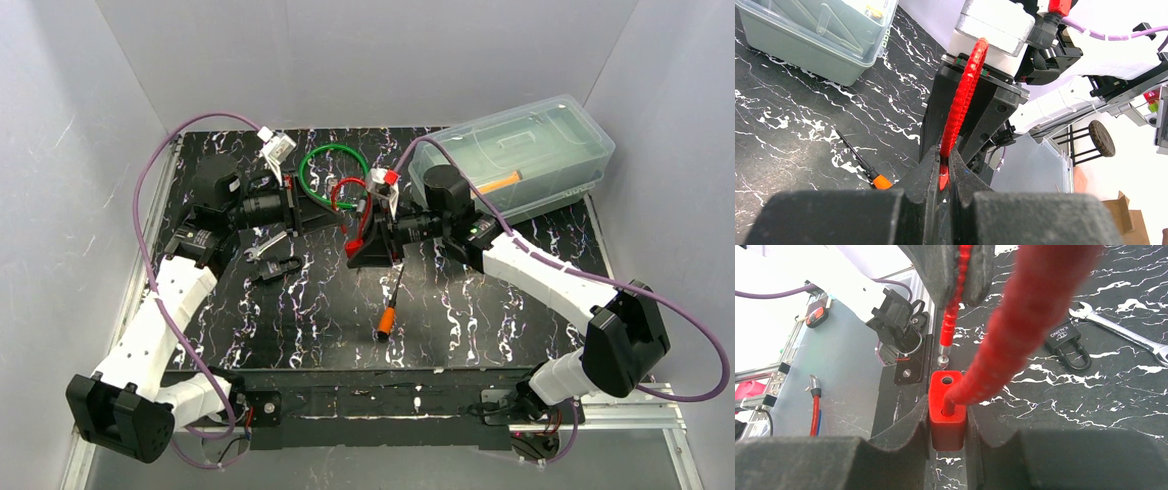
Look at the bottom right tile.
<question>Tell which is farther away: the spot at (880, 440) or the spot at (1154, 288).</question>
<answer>The spot at (1154, 288)</answer>
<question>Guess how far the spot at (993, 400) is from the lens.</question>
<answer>~39.8 centimetres</answer>
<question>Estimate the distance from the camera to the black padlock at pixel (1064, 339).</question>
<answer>~37.2 centimetres</answer>
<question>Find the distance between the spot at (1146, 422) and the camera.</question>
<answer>~30.0 centimetres</answer>
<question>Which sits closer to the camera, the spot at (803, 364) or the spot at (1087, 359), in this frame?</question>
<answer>The spot at (1087, 359)</answer>
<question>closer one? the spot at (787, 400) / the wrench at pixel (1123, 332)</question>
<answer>The wrench at pixel (1123, 332)</answer>
